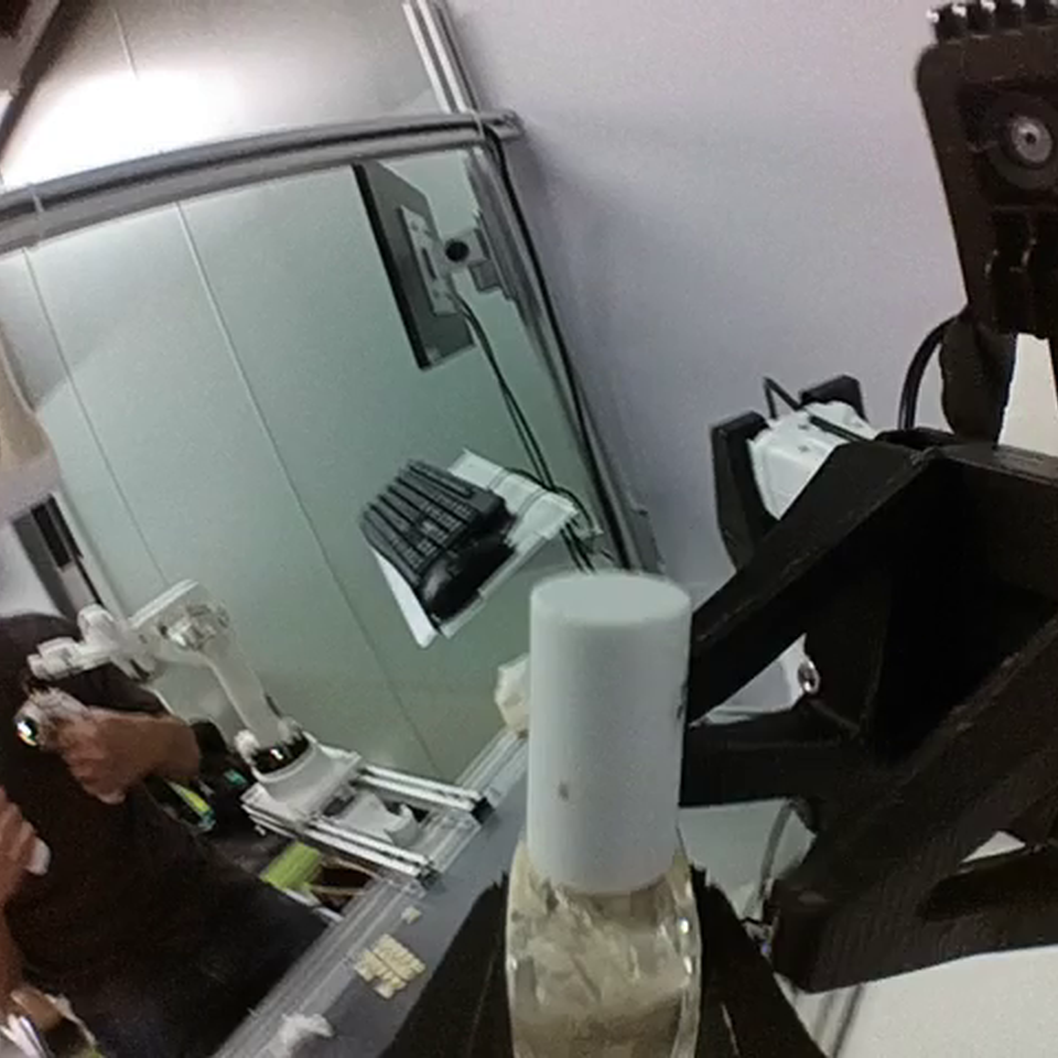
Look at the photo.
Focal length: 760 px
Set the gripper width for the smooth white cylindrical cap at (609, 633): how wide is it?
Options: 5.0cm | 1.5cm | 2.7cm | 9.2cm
1.5cm
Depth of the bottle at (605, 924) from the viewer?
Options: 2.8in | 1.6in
2.8in
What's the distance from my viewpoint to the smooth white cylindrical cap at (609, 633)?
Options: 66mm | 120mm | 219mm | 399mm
66mm
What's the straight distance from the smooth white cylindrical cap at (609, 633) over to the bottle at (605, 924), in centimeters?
3.1cm
